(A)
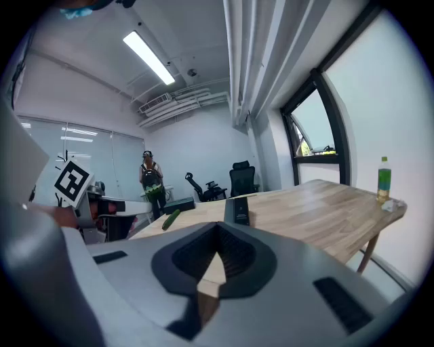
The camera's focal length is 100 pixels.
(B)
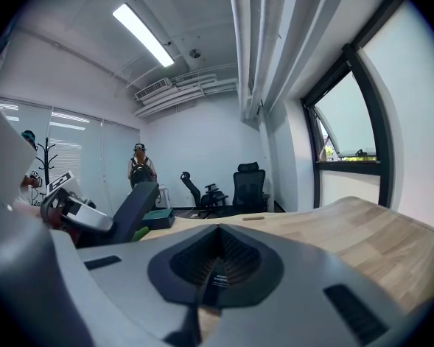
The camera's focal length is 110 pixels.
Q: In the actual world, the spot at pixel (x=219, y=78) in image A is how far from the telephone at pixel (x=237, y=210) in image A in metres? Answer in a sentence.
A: It's about 2.86 meters.
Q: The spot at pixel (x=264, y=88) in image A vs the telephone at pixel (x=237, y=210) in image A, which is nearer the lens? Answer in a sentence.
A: The telephone at pixel (x=237, y=210) in image A is nearer the lens.
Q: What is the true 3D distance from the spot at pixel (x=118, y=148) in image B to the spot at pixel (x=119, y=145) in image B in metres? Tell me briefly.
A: 0.07 meters
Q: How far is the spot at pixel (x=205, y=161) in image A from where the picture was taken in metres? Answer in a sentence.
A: It's roughly 2.66 meters from the lens.
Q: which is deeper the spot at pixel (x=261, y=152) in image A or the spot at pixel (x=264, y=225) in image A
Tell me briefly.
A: Looks like the spot at pixel (x=261, y=152) in image A.
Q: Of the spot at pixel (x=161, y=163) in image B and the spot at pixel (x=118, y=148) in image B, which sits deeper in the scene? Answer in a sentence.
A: The farther one is the spot at pixel (x=161, y=163) in image B.
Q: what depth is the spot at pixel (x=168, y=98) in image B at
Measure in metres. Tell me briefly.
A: 2.09 meters or so.
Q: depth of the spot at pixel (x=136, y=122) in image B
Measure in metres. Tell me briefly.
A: Depth: 2.44 meters.
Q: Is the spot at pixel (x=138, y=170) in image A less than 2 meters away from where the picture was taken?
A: nope
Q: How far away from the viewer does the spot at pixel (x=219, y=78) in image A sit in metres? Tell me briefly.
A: 1.94 meters from the camera.
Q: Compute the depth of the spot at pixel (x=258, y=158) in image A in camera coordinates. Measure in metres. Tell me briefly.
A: Somewhere near 2.08 meters.
